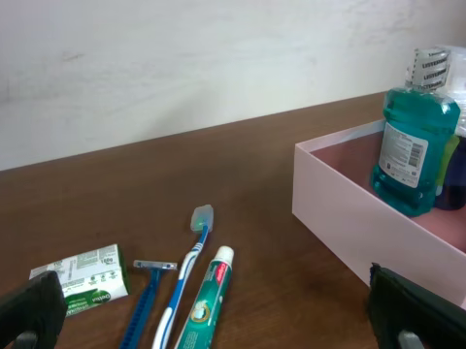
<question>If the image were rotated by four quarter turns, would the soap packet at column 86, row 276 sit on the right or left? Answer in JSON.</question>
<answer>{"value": "left"}</answer>
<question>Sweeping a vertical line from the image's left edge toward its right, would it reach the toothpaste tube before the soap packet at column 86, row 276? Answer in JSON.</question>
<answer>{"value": "no"}</answer>
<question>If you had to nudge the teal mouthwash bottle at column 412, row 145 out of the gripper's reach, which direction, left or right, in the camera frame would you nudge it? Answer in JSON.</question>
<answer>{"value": "right"}</answer>
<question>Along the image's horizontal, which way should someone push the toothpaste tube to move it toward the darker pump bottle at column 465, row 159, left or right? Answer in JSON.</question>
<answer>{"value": "right"}</answer>
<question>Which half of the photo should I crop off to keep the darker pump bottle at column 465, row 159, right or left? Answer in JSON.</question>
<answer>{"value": "left"}</answer>
